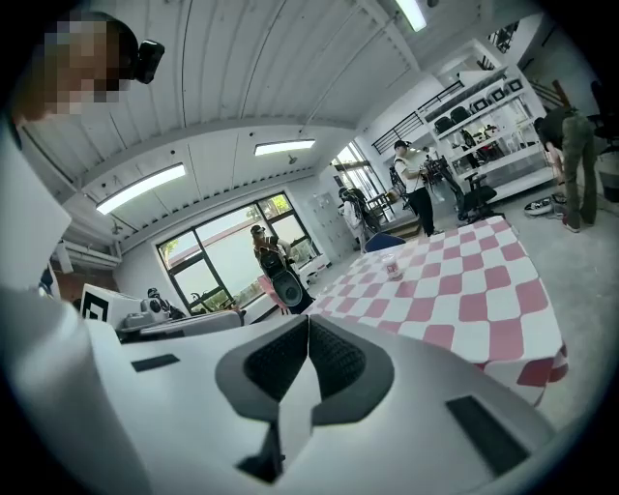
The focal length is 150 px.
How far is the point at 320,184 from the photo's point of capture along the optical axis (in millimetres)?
4607

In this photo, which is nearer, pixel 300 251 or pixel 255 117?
pixel 255 117

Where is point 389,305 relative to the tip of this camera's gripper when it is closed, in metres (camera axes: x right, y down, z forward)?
(0.251, 0.140, 0.290)

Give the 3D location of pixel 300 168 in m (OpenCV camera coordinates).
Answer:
(-0.288, -2.254, 4.109)

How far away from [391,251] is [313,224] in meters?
3.151

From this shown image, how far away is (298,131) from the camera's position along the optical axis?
241.7cm

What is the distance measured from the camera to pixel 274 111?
5.527 feet

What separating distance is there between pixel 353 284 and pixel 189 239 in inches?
142.30

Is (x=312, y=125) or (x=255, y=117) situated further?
(x=312, y=125)

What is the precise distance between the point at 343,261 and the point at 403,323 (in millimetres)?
3555

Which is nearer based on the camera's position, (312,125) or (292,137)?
(312,125)

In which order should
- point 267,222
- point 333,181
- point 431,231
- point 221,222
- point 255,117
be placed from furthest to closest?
point 333,181 → point 267,222 → point 221,222 → point 431,231 → point 255,117

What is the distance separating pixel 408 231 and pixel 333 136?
2883mm

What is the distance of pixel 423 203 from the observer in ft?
6.204

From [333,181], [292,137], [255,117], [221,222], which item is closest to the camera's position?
[255,117]

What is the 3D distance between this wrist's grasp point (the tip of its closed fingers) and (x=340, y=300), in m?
0.540

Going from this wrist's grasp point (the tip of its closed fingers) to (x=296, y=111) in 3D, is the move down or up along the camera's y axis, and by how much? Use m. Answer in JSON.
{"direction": "up", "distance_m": 2.195}

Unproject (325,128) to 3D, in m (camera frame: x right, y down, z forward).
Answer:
(0.305, -2.259, 2.411)

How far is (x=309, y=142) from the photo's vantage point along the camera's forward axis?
2346 mm

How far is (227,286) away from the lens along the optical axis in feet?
9.879

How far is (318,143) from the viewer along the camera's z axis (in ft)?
10.476

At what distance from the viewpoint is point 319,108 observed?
79.65 inches

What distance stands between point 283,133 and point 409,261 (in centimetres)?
285.5

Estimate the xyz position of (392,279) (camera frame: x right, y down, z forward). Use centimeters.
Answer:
(31.9, 14.1, 51.4)

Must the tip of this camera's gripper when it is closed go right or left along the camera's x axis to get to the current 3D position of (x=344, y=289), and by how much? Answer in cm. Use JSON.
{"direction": "right", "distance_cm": 17.2}

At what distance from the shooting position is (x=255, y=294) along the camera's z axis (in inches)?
129.93

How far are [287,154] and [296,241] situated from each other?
228.0 cm
